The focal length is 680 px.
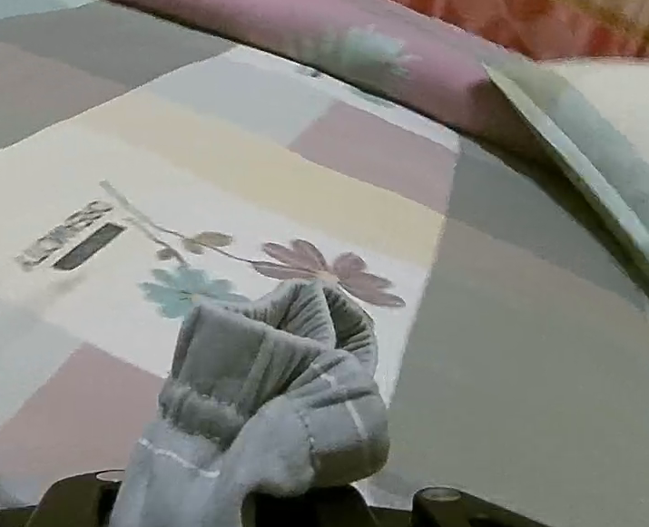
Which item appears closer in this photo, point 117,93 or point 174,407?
point 174,407

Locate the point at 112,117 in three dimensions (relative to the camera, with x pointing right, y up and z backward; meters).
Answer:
(-0.191, 0.135, -0.585)

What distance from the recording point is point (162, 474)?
0.086 metres

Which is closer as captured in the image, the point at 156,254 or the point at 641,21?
the point at 156,254

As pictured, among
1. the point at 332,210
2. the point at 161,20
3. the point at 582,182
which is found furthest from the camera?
the point at 161,20

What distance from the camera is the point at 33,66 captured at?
24.83 inches

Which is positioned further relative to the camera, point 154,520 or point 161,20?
point 161,20

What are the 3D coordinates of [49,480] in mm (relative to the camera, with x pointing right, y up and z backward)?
(-115, -93, -260)

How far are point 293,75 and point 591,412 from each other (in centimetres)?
59.4

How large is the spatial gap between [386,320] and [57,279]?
0.218 metres

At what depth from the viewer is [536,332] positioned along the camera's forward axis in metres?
0.519

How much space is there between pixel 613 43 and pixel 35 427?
2495 mm

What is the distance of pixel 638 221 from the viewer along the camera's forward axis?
0.688 metres

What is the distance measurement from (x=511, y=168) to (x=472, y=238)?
277 mm

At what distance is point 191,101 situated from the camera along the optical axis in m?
0.675

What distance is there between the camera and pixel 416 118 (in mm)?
900

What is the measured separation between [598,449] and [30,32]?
0.731 metres

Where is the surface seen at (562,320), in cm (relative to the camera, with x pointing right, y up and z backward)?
(20.5, -4.6, -55.1)

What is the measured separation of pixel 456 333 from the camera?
0.477 meters

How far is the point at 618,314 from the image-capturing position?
604 millimetres

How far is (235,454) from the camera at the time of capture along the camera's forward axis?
0.087 meters

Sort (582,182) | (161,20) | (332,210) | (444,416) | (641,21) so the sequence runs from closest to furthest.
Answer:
(444,416) → (332,210) → (582,182) → (161,20) → (641,21)

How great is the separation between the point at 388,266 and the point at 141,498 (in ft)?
1.465
